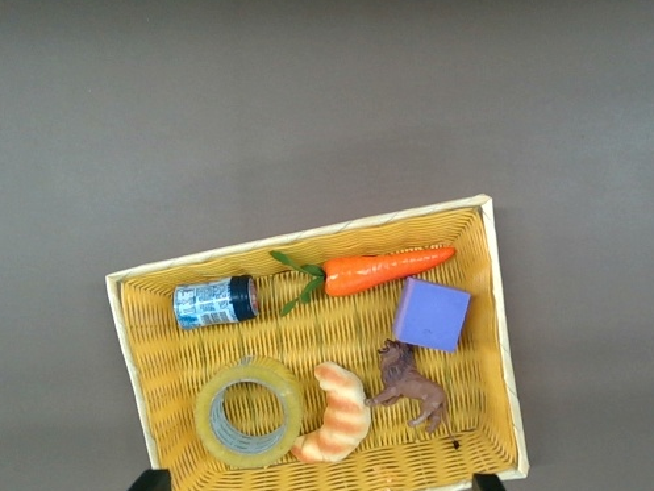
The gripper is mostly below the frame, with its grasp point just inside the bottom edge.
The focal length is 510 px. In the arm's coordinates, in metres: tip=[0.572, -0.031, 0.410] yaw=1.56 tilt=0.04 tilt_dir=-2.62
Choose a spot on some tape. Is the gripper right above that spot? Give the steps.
Tape: at (241, 449)
Spot straight below the gripper: (353, 322)
Offset right in the image ≈ -0.120 m
Offset up in the image ≈ -0.128 m
Image right, in the arm's axes = (cos(yaw), sin(yaw)) = (cos(1.56), sin(1.56)) = (0.011, 1.000)
Image up, in the arm's axes = (-sin(yaw), cos(yaw)) = (-1.000, 0.011)
Move = offset right * image right + offset up * image up = -0.120 * (0.011, 1.000) + (-0.128) * (-1.000, 0.011) = (0.127, -0.121) m
Goal = tip + move = (0.572, -0.031) + (0.127, -0.121) = (0.699, -0.152) m
Distance to move = sqrt(0.127^2 + (-0.121)^2) = 0.175 m
Lined up (within 0.02 m)? 0.175 >= 0.02, so no
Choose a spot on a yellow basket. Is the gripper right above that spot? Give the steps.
Yellow basket: at (402, 462)
Spot straight below the gripper: (353, 322)
Offset right in the image ≈ 0.052 m
Offset up in the image ≈ -0.152 m
Image right, in the arm's axes = (cos(yaw), sin(yaw)) = (cos(1.56), sin(1.56)) = (0.011, 1.000)
Image up, in the arm's axes = (-sin(yaw), cos(yaw)) = (-1.000, 0.011)
Move = offset right * image right + offset up * image up = 0.052 * (0.011, 1.000) + (-0.152) * (-1.000, 0.011) = (0.153, 0.050) m
Goal = tip + move = (0.572, -0.031) + (0.153, 0.050) = (0.725, 0.019) m
Distance to move = sqrt(0.153^2 + 0.050^2) = 0.161 m
Lined up (within 0.02 m)? 0.161 >= 0.02, so no
